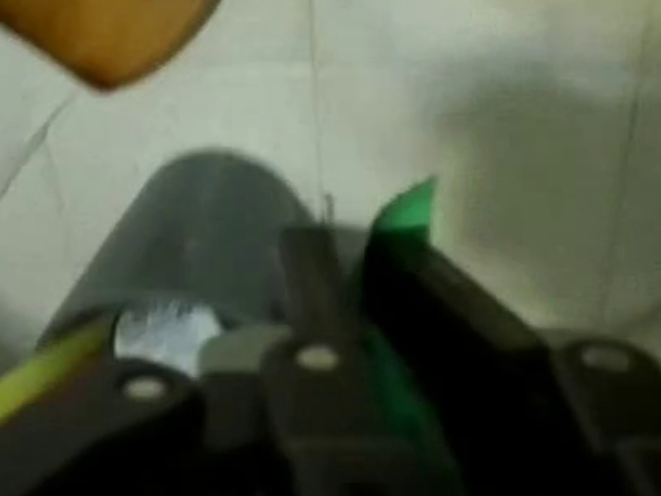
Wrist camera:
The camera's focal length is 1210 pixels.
- the point at [183, 340] z distance from camera: 0.378 m
- the point at [66, 190] depth value: 0.483 m
- farther from lens, the point at [648, 401] or the point at [76, 353]: the point at [76, 353]
